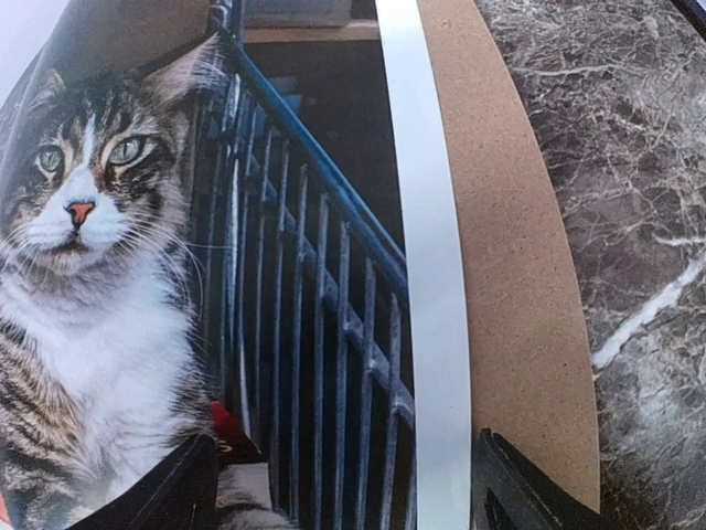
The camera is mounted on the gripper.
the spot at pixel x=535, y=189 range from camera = 10 centimetres
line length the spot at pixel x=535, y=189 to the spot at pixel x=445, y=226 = 3 centimetres
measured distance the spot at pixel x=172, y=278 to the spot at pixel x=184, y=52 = 10 centimetres
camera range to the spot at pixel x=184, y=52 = 13 centimetres
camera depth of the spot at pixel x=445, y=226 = 11 centimetres
